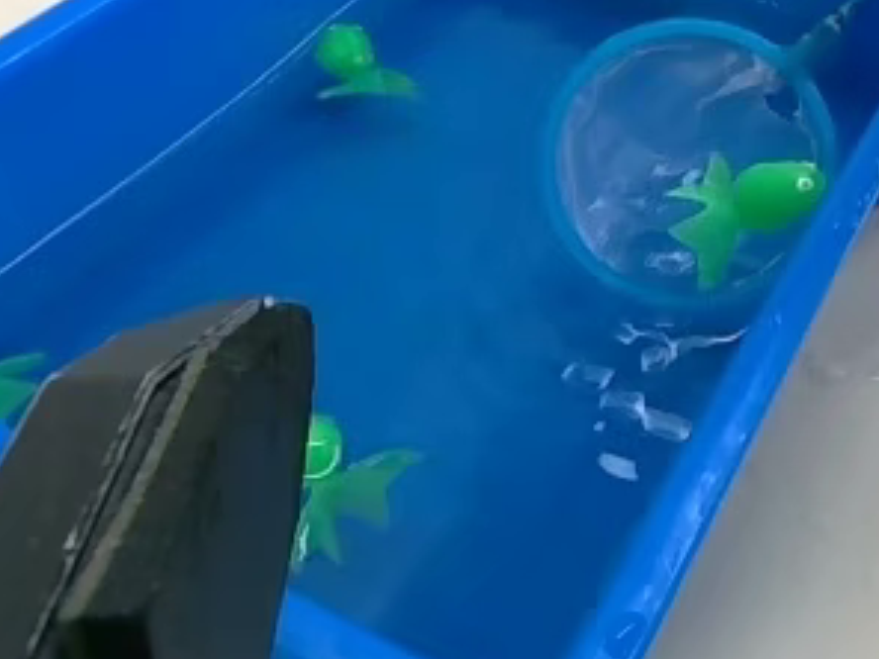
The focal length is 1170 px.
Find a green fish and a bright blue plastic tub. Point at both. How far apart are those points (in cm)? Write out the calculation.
Green fish: at (770, 194), depth ≈ 27.5 cm
Bright blue plastic tub: at (132, 158), depth ≈ 28.4 cm
Difference across the image ≈ 15.5 cm
Depth difference = 28.4 - 27.5 = 0.9 cm
Straight-line distance = sqrt(difference across the image^2 + depth difference^2) = sqrt(15.5^2 + 0.9^2) = 15.5 cm
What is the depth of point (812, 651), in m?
0.23
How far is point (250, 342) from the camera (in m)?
0.08
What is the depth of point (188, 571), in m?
0.06
